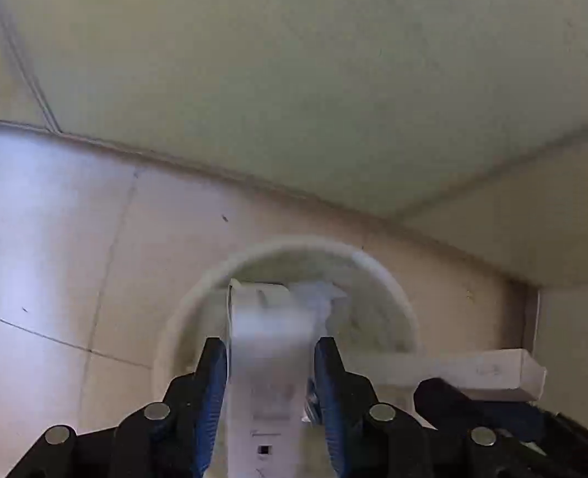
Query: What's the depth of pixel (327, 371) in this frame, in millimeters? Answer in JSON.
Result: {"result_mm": 95}
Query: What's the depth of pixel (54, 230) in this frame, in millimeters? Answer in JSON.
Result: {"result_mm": 274}
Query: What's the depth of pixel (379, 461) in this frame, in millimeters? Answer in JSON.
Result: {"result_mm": 61}
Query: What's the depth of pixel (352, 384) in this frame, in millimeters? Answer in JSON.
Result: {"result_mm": 89}
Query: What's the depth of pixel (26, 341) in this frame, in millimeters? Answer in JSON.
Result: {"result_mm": 246}
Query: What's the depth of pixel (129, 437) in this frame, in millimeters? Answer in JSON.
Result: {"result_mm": 59}
